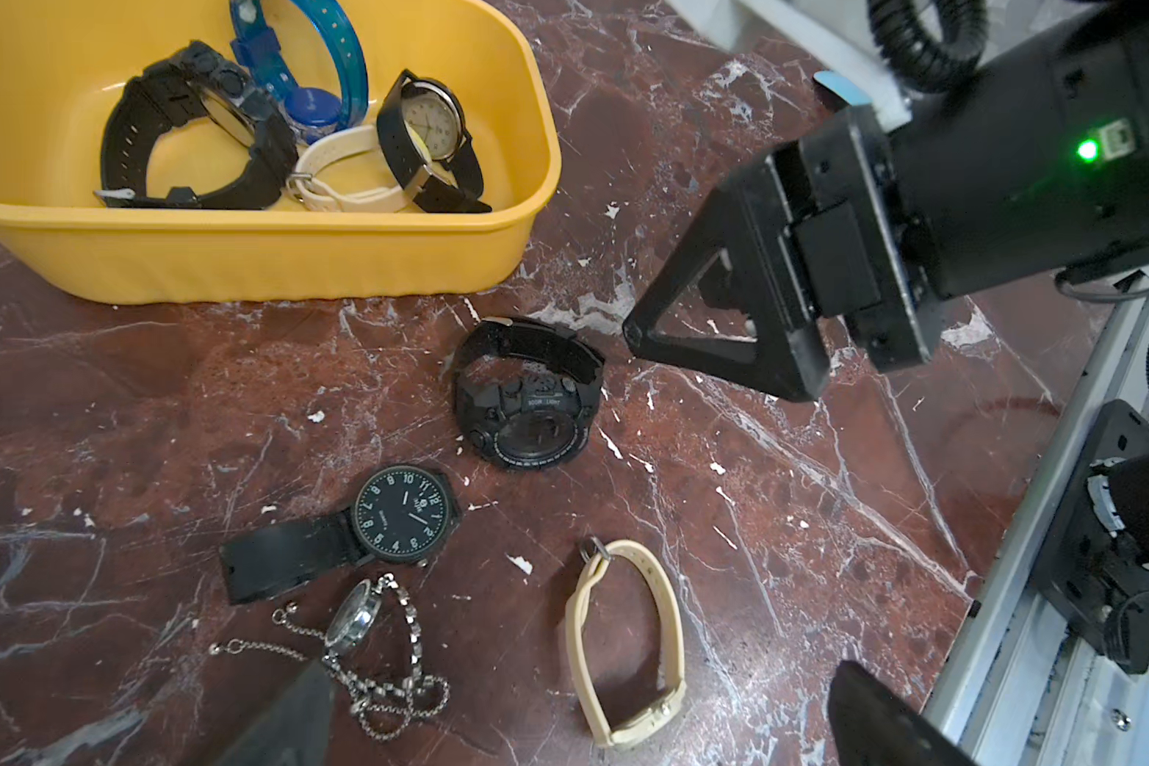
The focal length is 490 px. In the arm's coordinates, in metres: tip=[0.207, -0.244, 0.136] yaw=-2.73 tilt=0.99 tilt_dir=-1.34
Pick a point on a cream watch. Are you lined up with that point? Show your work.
Cream watch: at (614, 737)
Spot straight below the gripper: (504, 693)
Error right in the image ≈ 0.038 m
Error up in the image ≈ -0.013 m
Image right, in the arm's axes = (cos(yaw), sin(yaw)) = (cos(-2.73), sin(-2.73)) = (-0.916, -0.400)
Image up, in the arm's axes = (-sin(yaw), cos(yaw)) = (0.400, -0.916)
Move = error right × image right + error up × image up = 0.038 × (-0.916, -0.400) + (-0.013) × (0.400, -0.916) = (-0.040, -0.003) m
New position = tip + move = (0.207, -0.244) + (-0.040, -0.003) = (0.167, -0.247) m
Length of the move = √((-0.040)² + (-0.003)²) = 0.040 m
Lined up (within 0.02 m)? 0.040 ≥ 0.02, so no
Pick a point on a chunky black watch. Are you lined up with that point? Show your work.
Chunky black watch: at (399, 520)
Spot straight below the gripper: (504, 693)
Error right in the image ≈ -0.050 m
Error up in the image ≈ 0.060 m
Image right, in the arm's axes = (cos(yaw), sin(yaw)) = (cos(-2.73), sin(-2.73)) = (-0.916, -0.400)
Image up, in the arm's axes = (-sin(yaw), cos(yaw)) = (0.400, -0.916)
Move = error right × image right + error up × image up = -0.050 × (-0.916, -0.400) + 0.060 × (0.400, -0.916) = (0.070, -0.035) m
New position = tip + move = (0.207, -0.244) + (0.070, -0.035) = (0.277, -0.279) m
Length of the move = √(0.070² + (-0.035)²) = 0.078 m
Lined up (within 0.02 m)? 0.078 ≥ 0.02, so no
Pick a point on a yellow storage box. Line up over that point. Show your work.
Yellow storage box: at (17, 52)
Spot straight below the gripper: (504, 693)
Error right in the image ≈ -0.242 m
Error up in the image ≈ 0.236 m
Image right, in the arm's axes = (cos(yaw), sin(yaw)) = (cos(-2.73), sin(-2.73)) = (-0.916, -0.400)
Image up, in the arm's axes = (-sin(yaw), cos(yaw)) = (0.400, -0.916)
Move = error right × image right + error up × image up = -0.242 × (-0.916, -0.400) + 0.236 × (0.400, -0.916) = (0.316, -0.119) m
New position = tip + move = (0.207, -0.244) + (0.316, -0.119) = (0.523, -0.363) m
Length of the move = √(0.316² + (-0.119)²) = 0.338 m
Lined up already (within 0.02 m)? 0.338 ≥ 0.02, so no
